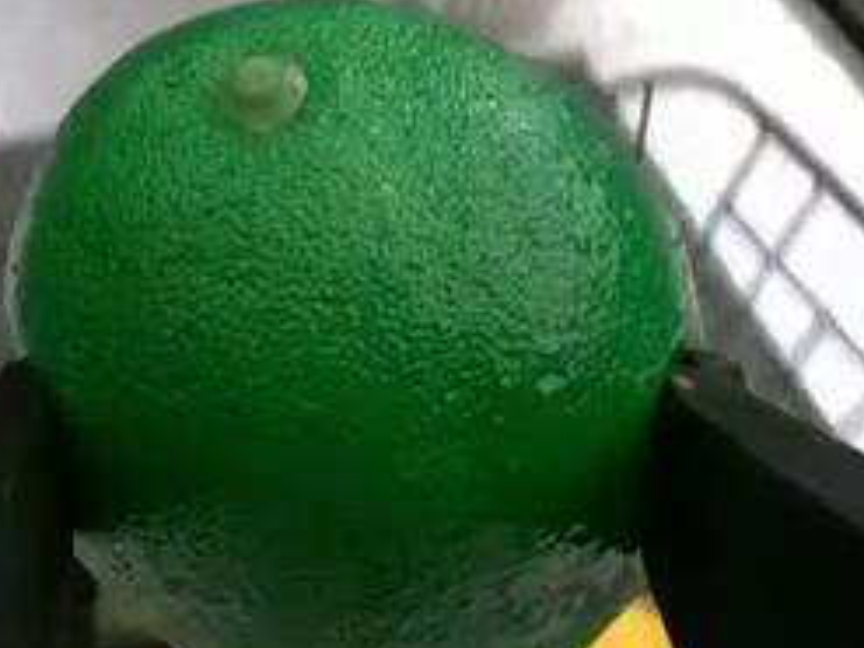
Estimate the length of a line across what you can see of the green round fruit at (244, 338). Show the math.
Real size ≈ 5.6 cm
Opposite edges: (13, 298), (651, 410)
Size in pixels = √((651 - 13)² + (410 - 298)²) = 648 px
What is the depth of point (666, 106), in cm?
53.4
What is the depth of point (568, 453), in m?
0.092
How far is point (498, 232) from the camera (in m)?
0.091
